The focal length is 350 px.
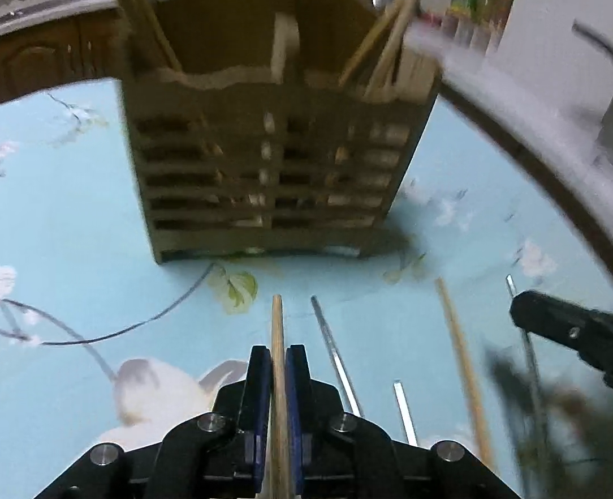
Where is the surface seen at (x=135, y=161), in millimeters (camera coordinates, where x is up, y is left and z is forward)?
(43, 81, 149)

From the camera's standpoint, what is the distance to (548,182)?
40.2 cm

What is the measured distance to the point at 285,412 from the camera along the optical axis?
11.2 centimetres

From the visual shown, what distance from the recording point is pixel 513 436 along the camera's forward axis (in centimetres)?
16.2

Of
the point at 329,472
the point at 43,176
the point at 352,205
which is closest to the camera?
the point at 329,472

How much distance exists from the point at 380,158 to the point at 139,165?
12.2 cm

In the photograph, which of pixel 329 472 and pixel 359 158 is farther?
pixel 359 158

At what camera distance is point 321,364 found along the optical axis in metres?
0.177

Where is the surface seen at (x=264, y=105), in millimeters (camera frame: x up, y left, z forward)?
(63, 17, 143)

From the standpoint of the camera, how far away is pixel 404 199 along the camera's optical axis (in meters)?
0.291

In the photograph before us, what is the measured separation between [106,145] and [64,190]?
0.220ft

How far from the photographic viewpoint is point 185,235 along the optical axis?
192 millimetres

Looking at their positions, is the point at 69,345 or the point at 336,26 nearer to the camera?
the point at 69,345

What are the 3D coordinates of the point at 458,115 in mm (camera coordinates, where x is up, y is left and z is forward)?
(211, -242, 486)

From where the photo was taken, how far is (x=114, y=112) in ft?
1.033

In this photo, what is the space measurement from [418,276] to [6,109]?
517mm

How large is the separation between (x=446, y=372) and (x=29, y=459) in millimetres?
232

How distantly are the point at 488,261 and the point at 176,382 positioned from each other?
0.246 meters

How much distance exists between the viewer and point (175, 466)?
0.203 feet

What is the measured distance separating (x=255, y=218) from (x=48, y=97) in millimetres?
372

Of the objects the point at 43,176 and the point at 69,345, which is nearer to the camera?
the point at 69,345

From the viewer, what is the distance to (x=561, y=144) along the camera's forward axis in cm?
39.9

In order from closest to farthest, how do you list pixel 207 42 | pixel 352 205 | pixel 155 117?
pixel 155 117 → pixel 207 42 → pixel 352 205
